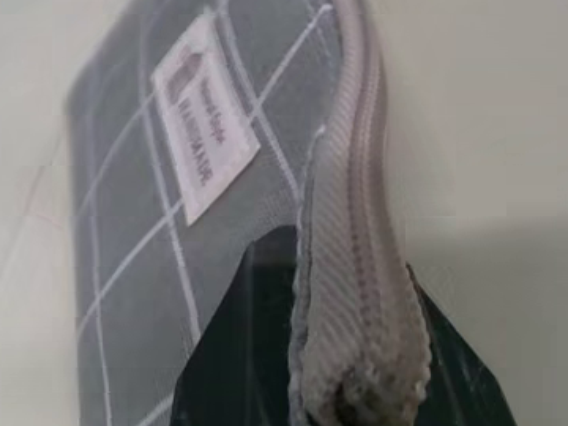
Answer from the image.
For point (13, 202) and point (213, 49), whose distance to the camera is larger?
point (13, 202)
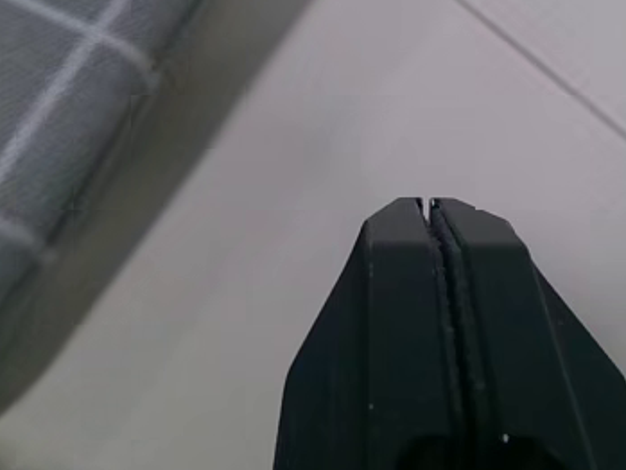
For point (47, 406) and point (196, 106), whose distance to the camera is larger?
point (196, 106)
